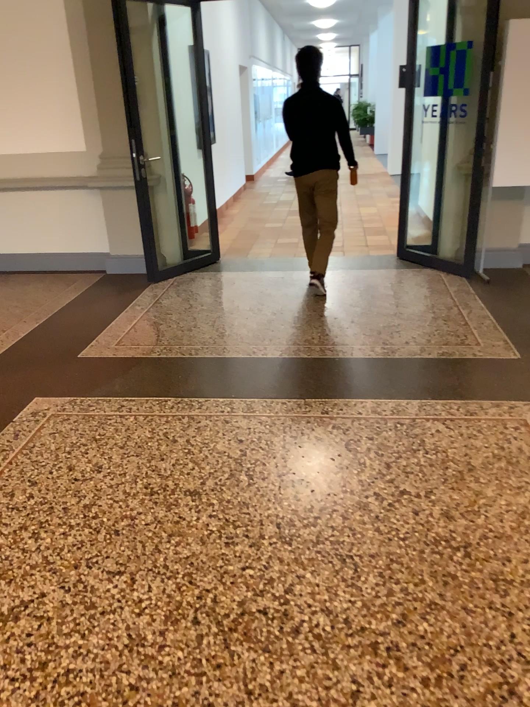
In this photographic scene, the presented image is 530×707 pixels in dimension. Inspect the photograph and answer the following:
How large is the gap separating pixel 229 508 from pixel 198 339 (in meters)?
1.80

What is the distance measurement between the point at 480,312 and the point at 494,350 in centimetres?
69

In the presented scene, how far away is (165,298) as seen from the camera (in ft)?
15.6

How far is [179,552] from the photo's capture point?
2062 mm

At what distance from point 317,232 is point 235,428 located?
91.2 inches

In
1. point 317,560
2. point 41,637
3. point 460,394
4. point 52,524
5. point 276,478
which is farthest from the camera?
point 460,394

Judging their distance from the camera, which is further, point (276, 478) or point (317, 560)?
point (276, 478)

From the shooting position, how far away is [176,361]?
3592 millimetres

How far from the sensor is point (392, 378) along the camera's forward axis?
3271mm

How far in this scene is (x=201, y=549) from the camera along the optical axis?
2070mm

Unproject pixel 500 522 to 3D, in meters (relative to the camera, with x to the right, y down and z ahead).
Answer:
(0.86, 0.64, 2.14)

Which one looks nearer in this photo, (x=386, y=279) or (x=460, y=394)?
(x=460, y=394)

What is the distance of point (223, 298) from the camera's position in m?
4.69

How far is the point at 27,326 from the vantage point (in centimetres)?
431

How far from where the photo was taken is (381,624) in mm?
1748

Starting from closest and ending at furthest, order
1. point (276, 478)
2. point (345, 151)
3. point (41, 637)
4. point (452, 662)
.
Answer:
1. point (452, 662)
2. point (41, 637)
3. point (276, 478)
4. point (345, 151)

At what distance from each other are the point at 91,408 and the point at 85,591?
4.29ft

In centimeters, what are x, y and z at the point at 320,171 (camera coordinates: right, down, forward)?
(44, -135, 454)

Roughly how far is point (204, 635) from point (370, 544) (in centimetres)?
66

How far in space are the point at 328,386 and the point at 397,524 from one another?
1.15m

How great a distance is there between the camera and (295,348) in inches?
146

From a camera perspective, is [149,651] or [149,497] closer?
[149,651]

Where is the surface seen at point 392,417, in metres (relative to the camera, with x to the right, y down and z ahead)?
(0.63, 0.35, 2.87)
